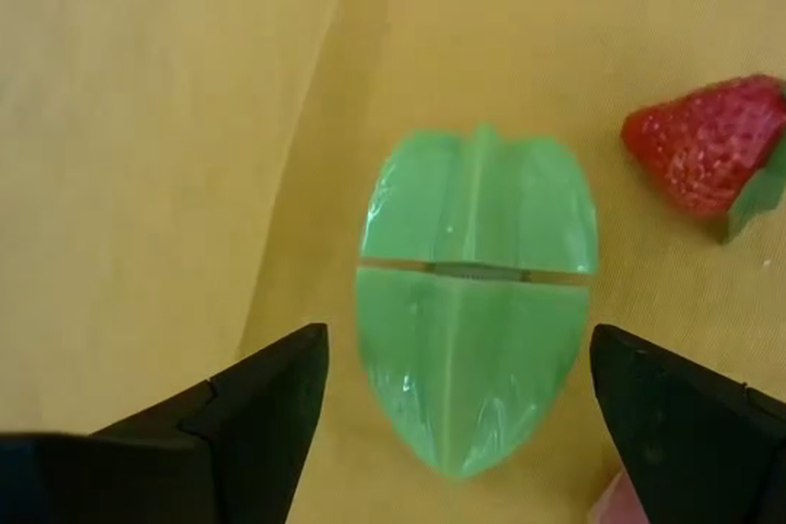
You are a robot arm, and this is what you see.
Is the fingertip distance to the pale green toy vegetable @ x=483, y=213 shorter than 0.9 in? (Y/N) N
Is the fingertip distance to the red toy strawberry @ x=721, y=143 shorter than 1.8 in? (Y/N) N
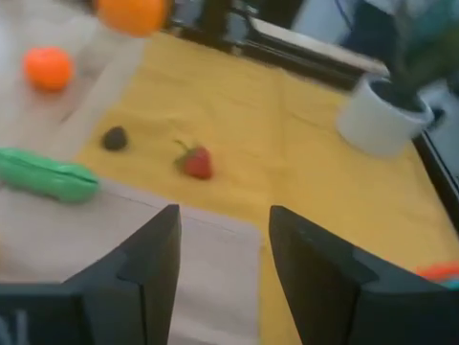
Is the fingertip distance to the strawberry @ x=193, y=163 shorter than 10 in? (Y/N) Y
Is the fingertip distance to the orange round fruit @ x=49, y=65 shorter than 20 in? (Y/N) Y
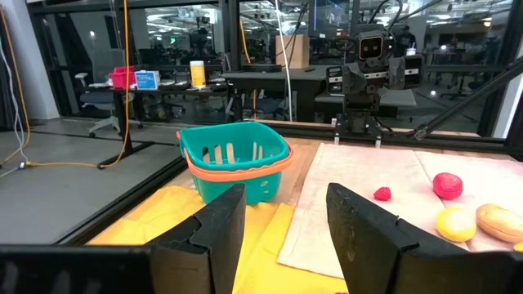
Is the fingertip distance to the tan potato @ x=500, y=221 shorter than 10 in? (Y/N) N
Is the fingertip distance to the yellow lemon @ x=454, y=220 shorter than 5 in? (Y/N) N
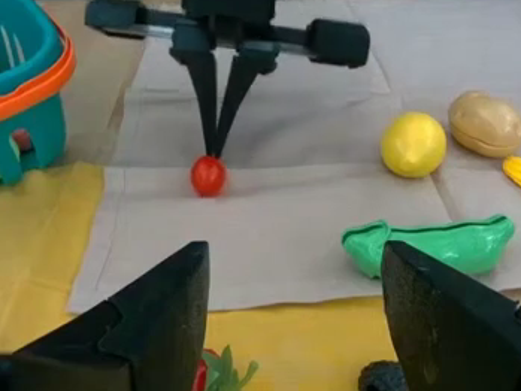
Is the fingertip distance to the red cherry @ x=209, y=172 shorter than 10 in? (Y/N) Y
